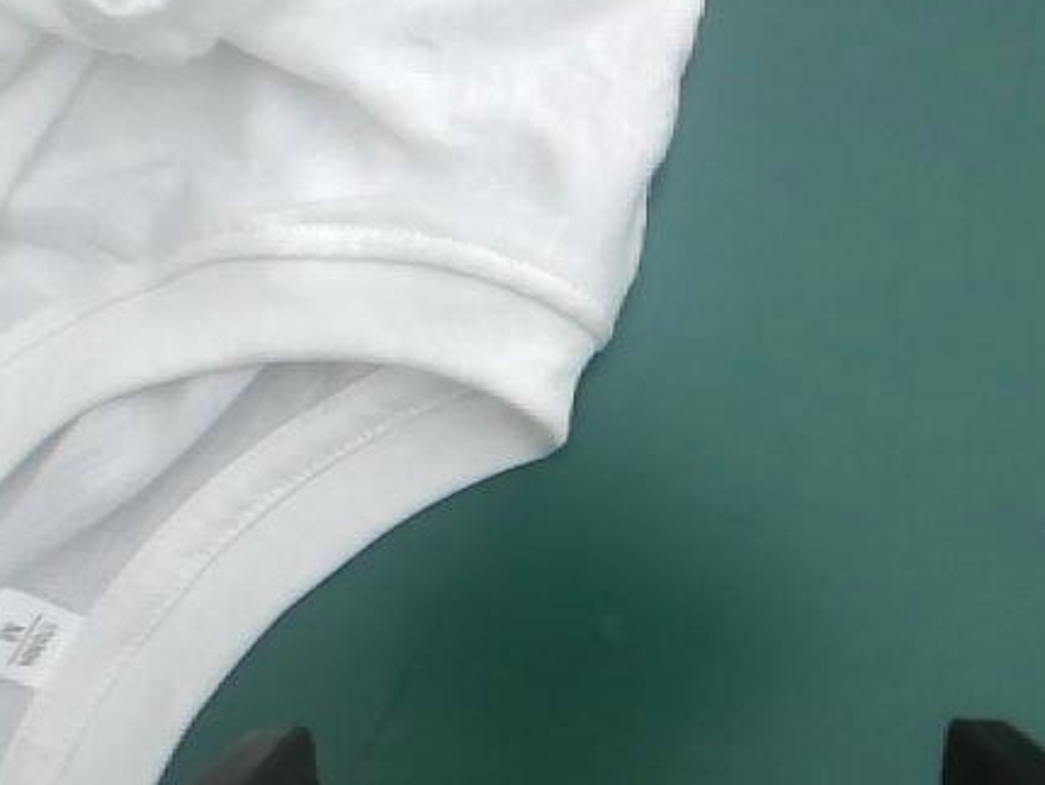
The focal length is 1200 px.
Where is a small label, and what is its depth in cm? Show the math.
Position in the image: (23, 637)
Edge pixels: (0, 677), (40, 599)
Apparent size = sqrt((40 - 0)^2 + (677 - 599)^2) = 88 px
Physical size: about 1.6 cm
Distance = focal length * physical size / apparent size = 1200 * 1.6 / 88 = 21.8 cm
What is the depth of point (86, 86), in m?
0.225
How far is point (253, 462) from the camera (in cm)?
22.1
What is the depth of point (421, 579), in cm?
22.9
